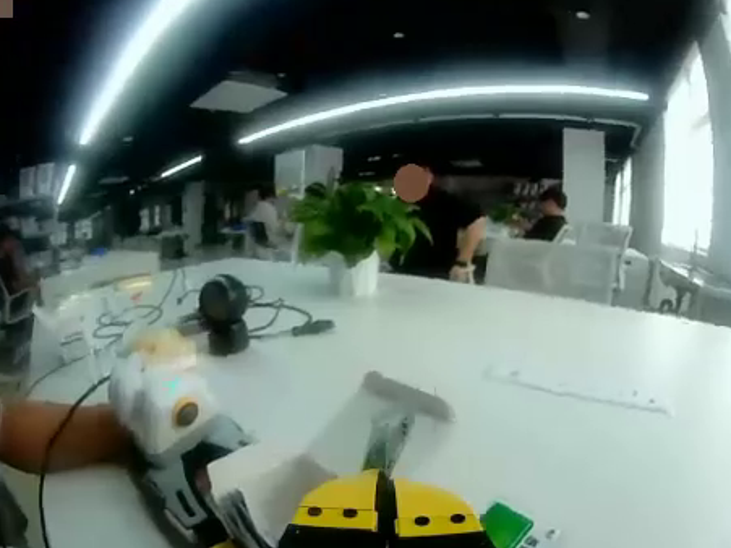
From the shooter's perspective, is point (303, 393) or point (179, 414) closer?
point (179, 414)

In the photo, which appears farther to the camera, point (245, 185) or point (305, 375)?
point (245, 185)

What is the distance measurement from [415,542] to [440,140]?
16.497ft

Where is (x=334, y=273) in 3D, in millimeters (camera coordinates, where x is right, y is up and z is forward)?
(-85, 3, 952)

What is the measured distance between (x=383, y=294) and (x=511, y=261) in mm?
472

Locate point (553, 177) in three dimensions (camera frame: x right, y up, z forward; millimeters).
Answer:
(2544, 1403, 4109)

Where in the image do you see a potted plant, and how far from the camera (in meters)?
(350, 219), 0.852 meters

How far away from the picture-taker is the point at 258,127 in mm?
4361

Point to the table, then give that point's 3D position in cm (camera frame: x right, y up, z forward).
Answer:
(642, 462), at (29.6, -19.7, 23.6)

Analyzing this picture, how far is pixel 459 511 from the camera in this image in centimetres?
7.3

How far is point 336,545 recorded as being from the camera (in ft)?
0.199

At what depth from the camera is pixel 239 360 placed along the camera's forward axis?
0.561 m

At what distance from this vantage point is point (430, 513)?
75mm

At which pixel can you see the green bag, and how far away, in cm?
(508, 530), 18.3 cm

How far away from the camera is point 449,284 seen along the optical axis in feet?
3.676

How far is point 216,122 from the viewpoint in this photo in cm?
395.1

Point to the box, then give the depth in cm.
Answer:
(263, 488), 19.3 cm

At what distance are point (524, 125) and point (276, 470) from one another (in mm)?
5053

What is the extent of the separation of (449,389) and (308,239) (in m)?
0.545

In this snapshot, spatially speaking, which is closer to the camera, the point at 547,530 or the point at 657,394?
the point at 547,530

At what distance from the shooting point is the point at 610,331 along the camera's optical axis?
0.638 meters
